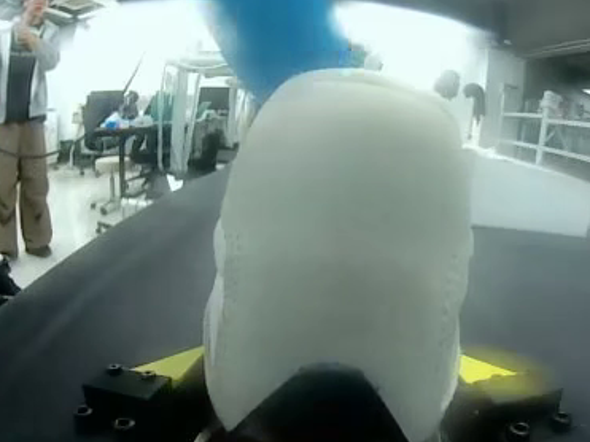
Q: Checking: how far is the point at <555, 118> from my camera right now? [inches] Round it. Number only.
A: 121
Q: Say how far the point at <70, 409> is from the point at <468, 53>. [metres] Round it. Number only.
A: 5.62
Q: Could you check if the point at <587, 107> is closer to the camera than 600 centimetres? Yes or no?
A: Yes.
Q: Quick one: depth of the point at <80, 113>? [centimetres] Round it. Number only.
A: 446
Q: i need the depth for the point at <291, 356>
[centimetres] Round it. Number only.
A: 7
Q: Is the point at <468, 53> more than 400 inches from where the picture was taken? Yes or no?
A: No.
